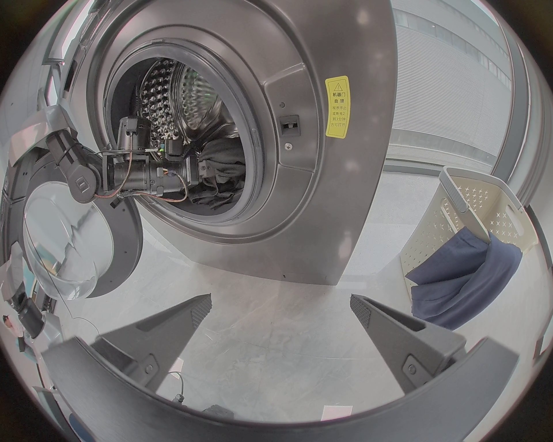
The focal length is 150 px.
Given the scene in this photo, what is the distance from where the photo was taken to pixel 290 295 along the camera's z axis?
45.7 cm

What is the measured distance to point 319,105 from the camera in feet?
0.348

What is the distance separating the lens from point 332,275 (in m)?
0.371

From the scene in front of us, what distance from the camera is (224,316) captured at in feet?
1.444

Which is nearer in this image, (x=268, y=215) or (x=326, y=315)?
(x=268, y=215)

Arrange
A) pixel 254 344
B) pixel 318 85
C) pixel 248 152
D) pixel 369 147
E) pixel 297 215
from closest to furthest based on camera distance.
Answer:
pixel 318 85
pixel 369 147
pixel 248 152
pixel 297 215
pixel 254 344

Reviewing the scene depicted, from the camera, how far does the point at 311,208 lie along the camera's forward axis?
0.202m

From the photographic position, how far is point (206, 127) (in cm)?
41.4

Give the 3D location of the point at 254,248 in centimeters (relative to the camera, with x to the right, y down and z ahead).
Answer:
(-5.1, 6.3, 33.2)

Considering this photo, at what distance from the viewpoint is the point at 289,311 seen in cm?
42.5

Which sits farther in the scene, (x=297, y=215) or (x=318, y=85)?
(x=297, y=215)

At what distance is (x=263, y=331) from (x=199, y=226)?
14.32 inches

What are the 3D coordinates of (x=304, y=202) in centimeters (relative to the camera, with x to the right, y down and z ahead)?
(3.6, -2.5, 19.8)

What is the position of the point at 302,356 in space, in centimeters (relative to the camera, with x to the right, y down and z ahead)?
(7.4, 38.5, 32.8)

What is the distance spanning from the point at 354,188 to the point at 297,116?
0.102 meters

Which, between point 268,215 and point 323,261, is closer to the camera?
point 268,215

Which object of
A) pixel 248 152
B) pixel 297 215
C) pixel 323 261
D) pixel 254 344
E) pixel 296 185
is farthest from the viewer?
pixel 254 344

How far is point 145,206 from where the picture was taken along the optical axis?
32.0 centimetres

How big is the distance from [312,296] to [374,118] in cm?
47.9

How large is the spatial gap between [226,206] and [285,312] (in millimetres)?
368

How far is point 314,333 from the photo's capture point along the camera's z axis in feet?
1.197

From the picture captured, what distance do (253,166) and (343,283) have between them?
1.511 ft
